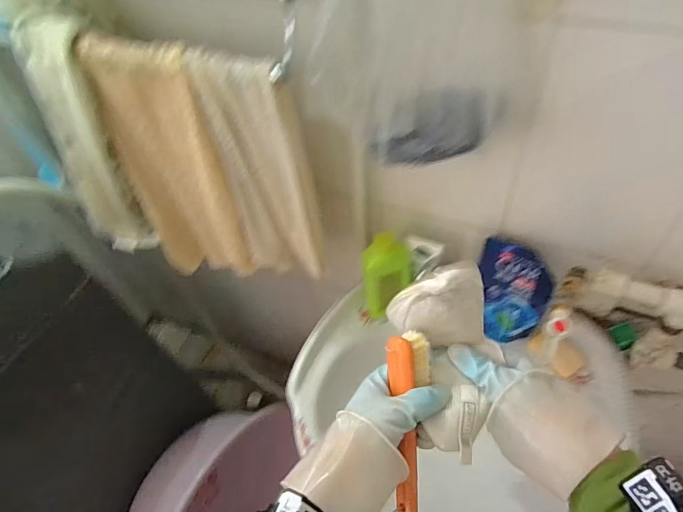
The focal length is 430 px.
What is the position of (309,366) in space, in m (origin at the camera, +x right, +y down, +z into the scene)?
(-0.051, 0.187, 0.709)

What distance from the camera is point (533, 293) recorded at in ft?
2.060

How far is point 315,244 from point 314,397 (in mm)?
249

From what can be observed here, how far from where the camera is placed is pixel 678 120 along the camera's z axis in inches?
16.79

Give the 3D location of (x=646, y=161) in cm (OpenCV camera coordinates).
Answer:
(34.3, -10.5, 47.7)

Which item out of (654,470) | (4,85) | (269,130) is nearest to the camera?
(654,470)

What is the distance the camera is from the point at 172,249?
77.4cm

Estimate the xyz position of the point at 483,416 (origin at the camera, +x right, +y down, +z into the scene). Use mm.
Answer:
(126, 142, 362)

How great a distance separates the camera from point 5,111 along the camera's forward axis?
68.5 centimetres

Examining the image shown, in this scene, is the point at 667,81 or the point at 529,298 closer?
the point at 667,81

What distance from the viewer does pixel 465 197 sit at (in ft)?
2.056

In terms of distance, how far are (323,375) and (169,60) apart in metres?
0.483

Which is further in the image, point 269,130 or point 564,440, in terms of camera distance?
point 269,130

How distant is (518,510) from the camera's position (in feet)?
2.522

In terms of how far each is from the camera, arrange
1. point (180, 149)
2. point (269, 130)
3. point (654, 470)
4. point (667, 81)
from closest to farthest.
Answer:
point (654, 470) < point (667, 81) < point (269, 130) < point (180, 149)

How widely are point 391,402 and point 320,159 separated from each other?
354mm

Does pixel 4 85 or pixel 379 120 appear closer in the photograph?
pixel 379 120

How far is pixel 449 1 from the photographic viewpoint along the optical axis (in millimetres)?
389

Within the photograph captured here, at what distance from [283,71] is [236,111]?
0.079 meters

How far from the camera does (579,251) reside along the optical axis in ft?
2.001

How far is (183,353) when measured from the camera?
1.709 meters

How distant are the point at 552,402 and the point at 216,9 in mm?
613

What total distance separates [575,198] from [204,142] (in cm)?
47.9
